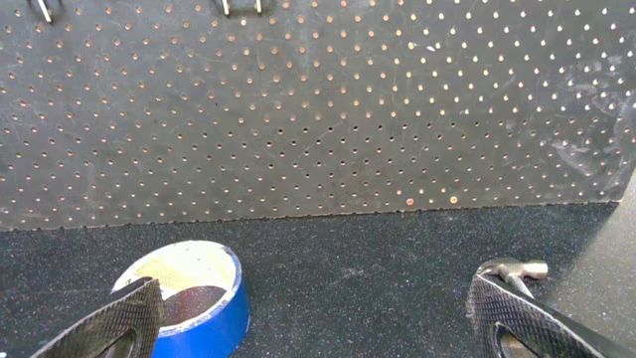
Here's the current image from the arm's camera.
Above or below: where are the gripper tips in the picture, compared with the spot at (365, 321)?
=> Above.
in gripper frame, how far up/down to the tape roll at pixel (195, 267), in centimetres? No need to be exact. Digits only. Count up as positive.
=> -13
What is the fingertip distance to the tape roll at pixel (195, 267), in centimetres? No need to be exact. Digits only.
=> 22
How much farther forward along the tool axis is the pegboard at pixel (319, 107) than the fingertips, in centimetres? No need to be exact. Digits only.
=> 24
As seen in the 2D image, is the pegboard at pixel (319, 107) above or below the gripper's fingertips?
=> Above.
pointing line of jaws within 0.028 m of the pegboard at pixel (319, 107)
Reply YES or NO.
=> YES.
